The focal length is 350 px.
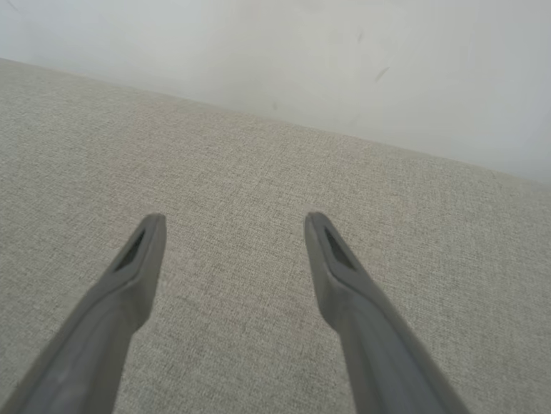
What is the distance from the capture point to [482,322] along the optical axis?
0.164m

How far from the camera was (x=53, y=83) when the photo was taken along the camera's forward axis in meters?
0.315

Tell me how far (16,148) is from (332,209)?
0.221m

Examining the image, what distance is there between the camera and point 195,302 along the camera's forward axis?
0.157 m

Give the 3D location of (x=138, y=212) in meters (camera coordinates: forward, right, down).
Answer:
(0.193, -0.079, 0.003)

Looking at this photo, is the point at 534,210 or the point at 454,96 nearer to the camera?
the point at 534,210

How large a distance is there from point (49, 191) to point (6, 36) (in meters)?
0.520

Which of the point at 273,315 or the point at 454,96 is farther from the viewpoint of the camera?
the point at 454,96

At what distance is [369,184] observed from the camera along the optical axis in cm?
23.4

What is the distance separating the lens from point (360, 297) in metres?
0.081

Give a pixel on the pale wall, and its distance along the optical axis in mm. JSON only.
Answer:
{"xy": [290, 16], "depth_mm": 378}

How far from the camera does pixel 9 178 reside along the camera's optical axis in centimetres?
20.5

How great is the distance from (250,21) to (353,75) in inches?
5.14

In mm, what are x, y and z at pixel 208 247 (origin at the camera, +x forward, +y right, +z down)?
(180, -36, 21)

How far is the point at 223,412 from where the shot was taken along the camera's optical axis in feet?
0.413

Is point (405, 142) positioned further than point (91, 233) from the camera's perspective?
Yes

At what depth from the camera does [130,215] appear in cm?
19.1

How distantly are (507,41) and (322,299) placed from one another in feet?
1.174
